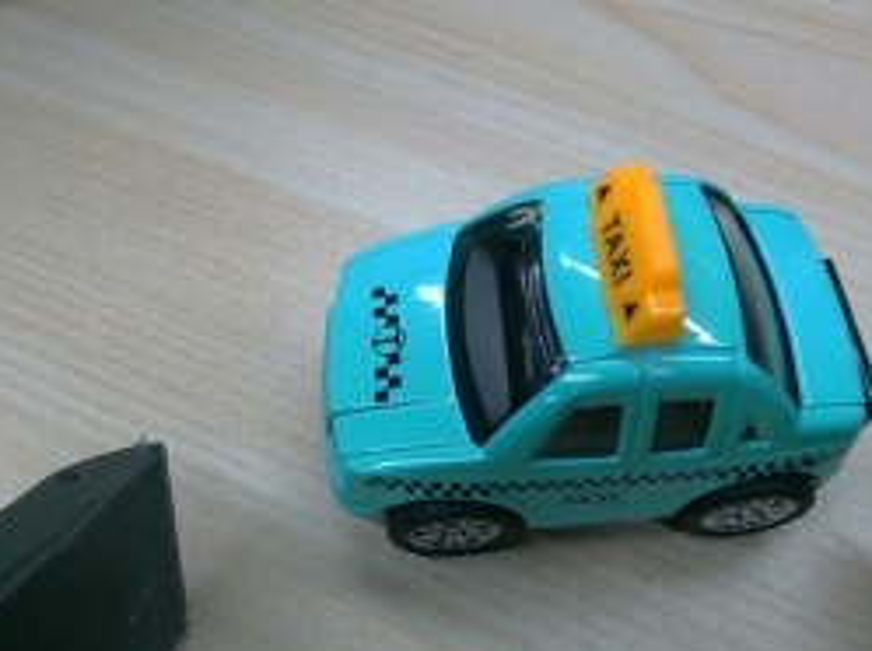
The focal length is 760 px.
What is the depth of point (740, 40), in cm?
14.8
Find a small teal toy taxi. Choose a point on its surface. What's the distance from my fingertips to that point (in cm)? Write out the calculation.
Where the fingertips would meet: pixel (538, 463), depth: about 11.2 cm
Small teal toy taxi: pixel (597, 358), depth: about 7.7 cm
Ahead = object depth - fingertip depth = 7.7 - 11.2 = -3.5 cm
Right of the fingertips: about 0.3 cm
Down from the fingertips: about -1.3 cm
Total distance = sqrt(ahead^2 + right^2 + down^2) = sqrt((-3.5)^2 + 0.3^2 + (-1.3)^2) = 3.7 cm
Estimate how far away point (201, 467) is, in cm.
10.7
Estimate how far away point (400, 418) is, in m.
0.085
